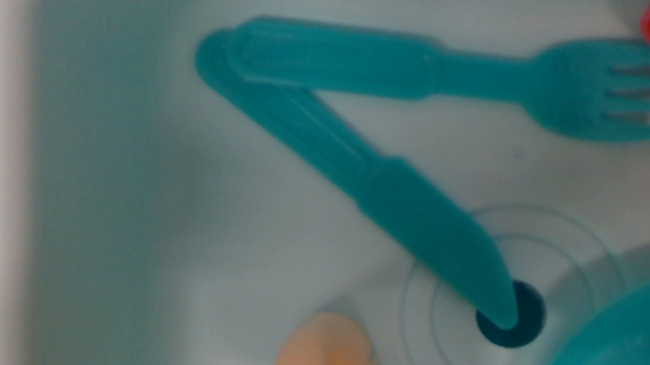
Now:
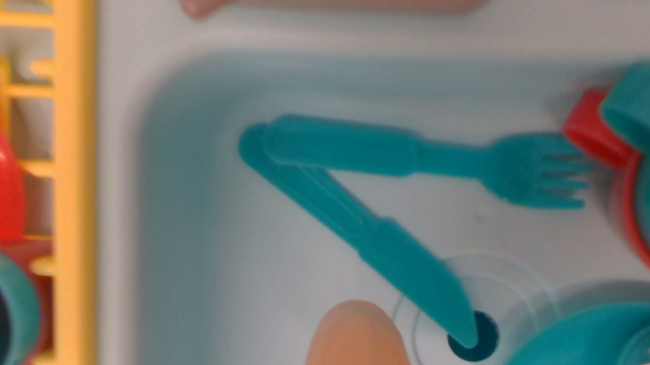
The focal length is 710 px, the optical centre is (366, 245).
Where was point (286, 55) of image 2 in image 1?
out of view
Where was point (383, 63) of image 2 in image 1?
out of view
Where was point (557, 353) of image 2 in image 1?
[628, 336]
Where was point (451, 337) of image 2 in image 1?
[481, 315]
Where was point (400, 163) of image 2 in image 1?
[414, 81]
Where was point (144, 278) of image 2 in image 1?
[41, 222]
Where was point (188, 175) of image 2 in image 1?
[119, 88]
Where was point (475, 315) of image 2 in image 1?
[514, 286]
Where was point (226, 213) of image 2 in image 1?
[181, 151]
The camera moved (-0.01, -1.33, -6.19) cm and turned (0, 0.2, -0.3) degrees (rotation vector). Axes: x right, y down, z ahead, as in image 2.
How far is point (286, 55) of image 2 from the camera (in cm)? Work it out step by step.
Same point in image 1: out of view, so can't triangulate
Depth ≈ 18.6 cm
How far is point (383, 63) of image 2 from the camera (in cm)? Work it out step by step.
Same point in image 1: out of view, so can't triangulate
Depth ≈ 18.9 cm
